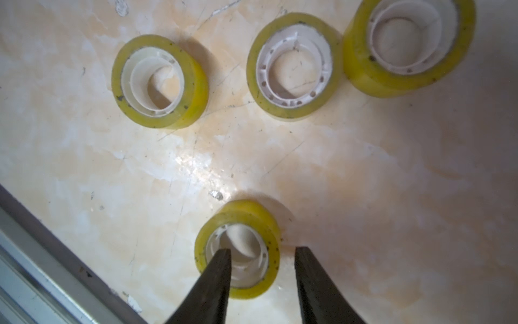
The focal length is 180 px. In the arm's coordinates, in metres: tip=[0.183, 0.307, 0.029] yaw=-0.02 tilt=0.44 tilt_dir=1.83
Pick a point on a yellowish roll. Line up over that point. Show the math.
Yellowish roll: pixel (152, 50)
Going straight down, the gripper lands at: (261, 258)
Error right in the image ≈ -0.059 m
Error up in the image ≈ 0.105 m
Image right, in the arm's axes = (cos(yaw), sin(yaw)) = (cos(-0.02), sin(-0.02)) = (1.000, -0.020)
Image up, in the arm's axes = (-sin(yaw), cos(yaw)) = (0.020, 1.000)
Move = error right × image right + error up × image up = -0.059 × (1.000, -0.020) + 0.105 × (0.020, 1.000) = (-0.057, 0.106) m
Target = tip + move = (0.183, 0.307) + (-0.057, 0.106) = (0.126, 0.413) m
Distance to move = √((-0.057)² + 0.106²) = 0.120 m
Lined up before moving (within 0.02 m)? 0.120 ≥ 0.02, so no
